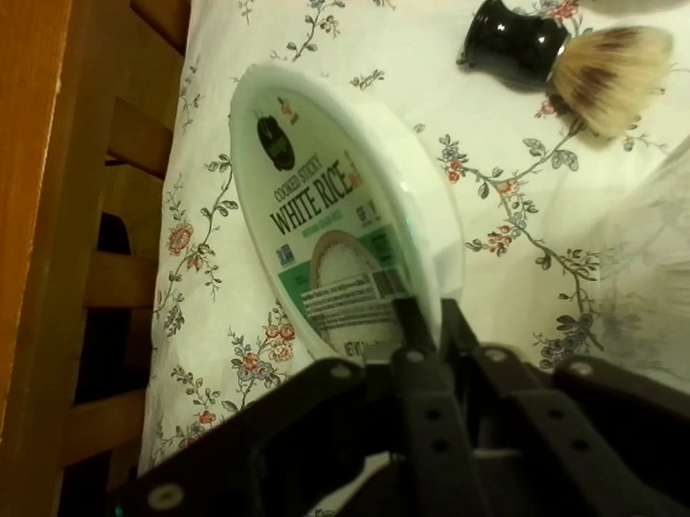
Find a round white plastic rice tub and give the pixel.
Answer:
(329, 208)

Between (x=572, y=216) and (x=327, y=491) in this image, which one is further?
(x=572, y=216)

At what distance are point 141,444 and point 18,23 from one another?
262 mm

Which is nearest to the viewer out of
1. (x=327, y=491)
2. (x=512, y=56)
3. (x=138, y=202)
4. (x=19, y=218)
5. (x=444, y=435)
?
(x=444, y=435)

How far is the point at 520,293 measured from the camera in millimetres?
304

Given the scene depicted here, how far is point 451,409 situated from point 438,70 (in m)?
0.26

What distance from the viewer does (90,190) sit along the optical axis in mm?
281

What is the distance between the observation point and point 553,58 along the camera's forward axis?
28.1cm

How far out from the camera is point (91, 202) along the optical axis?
0.927 feet

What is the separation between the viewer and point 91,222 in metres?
0.29

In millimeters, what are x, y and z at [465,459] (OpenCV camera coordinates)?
(20, 33, 87)

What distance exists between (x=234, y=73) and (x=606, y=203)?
0.24 metres

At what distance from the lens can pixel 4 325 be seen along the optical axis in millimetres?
239

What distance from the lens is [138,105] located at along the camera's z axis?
33.5 cm

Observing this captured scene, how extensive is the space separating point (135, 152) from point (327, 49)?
0.451 ft

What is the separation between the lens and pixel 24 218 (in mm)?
241

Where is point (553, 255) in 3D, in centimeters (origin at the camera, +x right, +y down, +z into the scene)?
(11.8, -0.2, 30.1)

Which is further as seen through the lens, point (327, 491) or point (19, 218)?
point (19, 218)
